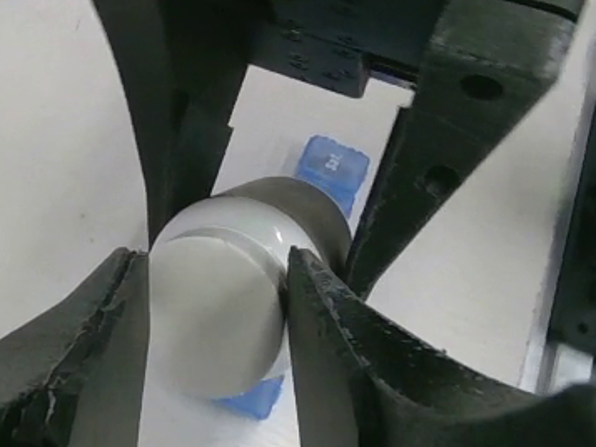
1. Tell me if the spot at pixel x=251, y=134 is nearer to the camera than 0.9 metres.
Yes.
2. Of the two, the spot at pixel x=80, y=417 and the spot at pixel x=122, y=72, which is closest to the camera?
The spot at pixel x=80, y=417.
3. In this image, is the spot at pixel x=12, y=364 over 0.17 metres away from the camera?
No.
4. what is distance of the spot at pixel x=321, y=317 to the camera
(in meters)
About 0.103 metres.
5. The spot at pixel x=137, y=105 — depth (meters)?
About 0.165 metres.
